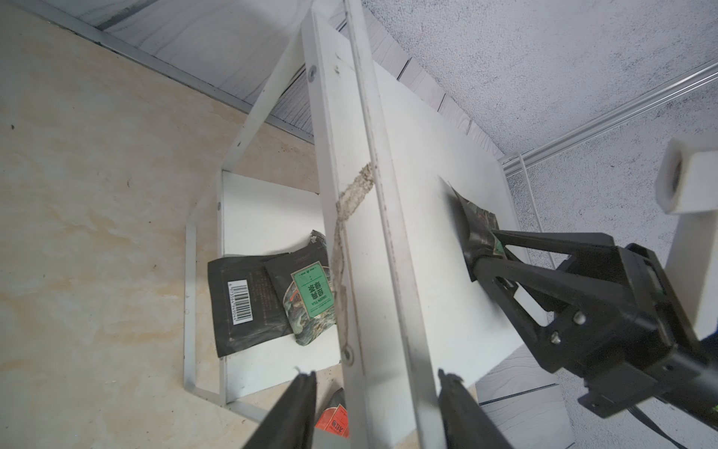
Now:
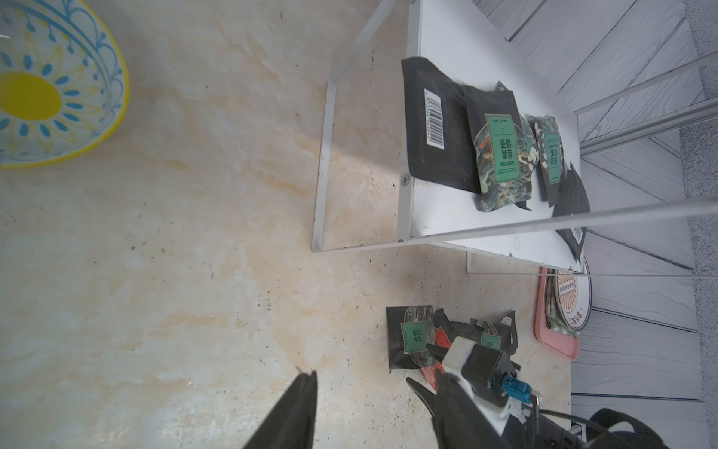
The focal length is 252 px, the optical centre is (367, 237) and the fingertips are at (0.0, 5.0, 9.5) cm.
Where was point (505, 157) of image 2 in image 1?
[316, 297]
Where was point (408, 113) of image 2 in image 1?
[214, 307]
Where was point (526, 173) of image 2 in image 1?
[340, 295]
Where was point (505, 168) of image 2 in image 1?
[317, 305]
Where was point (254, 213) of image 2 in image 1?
[112, 377]
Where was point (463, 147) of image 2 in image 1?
[273, 307]
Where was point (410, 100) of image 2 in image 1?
[216, 296]
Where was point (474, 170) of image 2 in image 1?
[286, 320]
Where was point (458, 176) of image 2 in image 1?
[272, 330]
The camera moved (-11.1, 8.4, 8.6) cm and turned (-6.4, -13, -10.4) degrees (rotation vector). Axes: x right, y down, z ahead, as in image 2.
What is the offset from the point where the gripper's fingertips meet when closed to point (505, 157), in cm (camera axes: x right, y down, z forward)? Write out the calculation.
In image 1: (316, 297)
Lens distortion: small
With the camera's turn undone = (316, 297) rotated by (6.4, 13, 10.4) degrees = (367, 262)
Parallax in x = 367 - 505 = -138 px
Pixels from centre = 367 - 367 = 0 px
Depth = (focal length · move right - pixels from centre · move ahead) / parallax = (252 · (-11.1) - 0 · 8.6) / (-138) = (-2797.2 - 0) / (-138) = -2797.2 / (-138) = 20.3 cm
Right of the camera ≈ 11.1 cm
Down from the camera ≈ -6.1 cm
From the fingertips = (right, down, depth) - fingertips = (11.1, -6.1, 20.3) - (0.0, 5.0, 9.5) = (11.1, -11.1, 10.8) cm
Between the fingers? no
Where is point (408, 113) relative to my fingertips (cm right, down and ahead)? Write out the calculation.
In image 1: (214, 307)
Lens distortion: small, but non-square pixels can throw off triangulation
Depth by eye ≈ 16.1 cm
Right of the camera ≈ 2.6 cm
Down from the camera ≈ -7.5 cm
From the fingertips = (right, down, depth) - fingertips = (2.6, -7.5, 16.1) - (0.0, 5.0, 9.5) = (2.6, -12.5, 6.6) cm
Between the fingers? no
